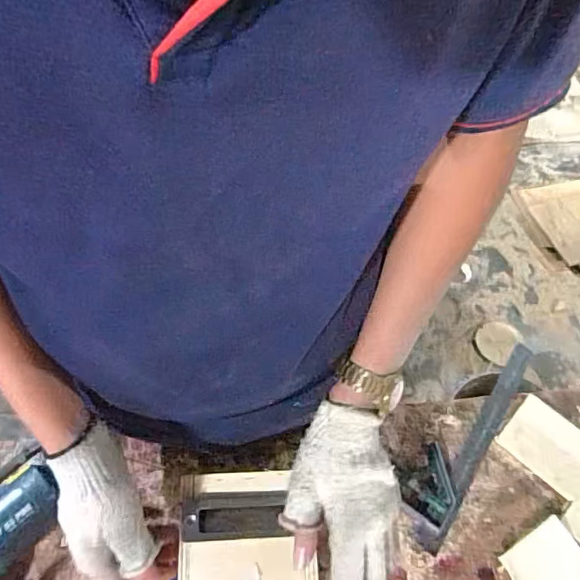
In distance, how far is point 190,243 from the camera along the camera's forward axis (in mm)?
271

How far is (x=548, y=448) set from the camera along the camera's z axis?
1.976 ft

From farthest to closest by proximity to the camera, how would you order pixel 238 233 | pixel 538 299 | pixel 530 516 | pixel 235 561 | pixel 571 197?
pixel 571 197, pixel 538 299, pixel 530 516, pixel 235 561, pixel 238 233

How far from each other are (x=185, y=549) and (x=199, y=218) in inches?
12.96

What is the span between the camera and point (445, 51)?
24.0 cm

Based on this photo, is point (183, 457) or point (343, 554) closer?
point (343, 554)

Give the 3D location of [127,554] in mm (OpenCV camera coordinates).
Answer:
(-131, 211, 387)

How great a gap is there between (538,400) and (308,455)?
1.182 ft

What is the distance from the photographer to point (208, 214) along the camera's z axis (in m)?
0.26

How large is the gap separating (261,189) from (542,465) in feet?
1.72

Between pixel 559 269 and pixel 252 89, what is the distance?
67.72 inches

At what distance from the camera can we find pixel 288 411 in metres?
0.49

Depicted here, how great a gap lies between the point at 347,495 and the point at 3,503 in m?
0.33

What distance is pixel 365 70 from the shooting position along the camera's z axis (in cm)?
22.8

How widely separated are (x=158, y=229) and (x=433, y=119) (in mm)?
162

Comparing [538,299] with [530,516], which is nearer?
[530,516]

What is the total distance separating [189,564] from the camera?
1.425 ft

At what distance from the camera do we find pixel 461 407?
0.64 meters

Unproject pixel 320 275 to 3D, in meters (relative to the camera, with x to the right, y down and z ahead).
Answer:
(0.018, -0.009, 0.321)

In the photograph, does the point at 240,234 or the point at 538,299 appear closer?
the point at 240,234

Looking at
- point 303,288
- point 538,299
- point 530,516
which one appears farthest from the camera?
point 538,299

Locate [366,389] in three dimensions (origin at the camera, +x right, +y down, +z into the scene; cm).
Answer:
(6.2, 8.3, 41.4)

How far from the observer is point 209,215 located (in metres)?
0.26
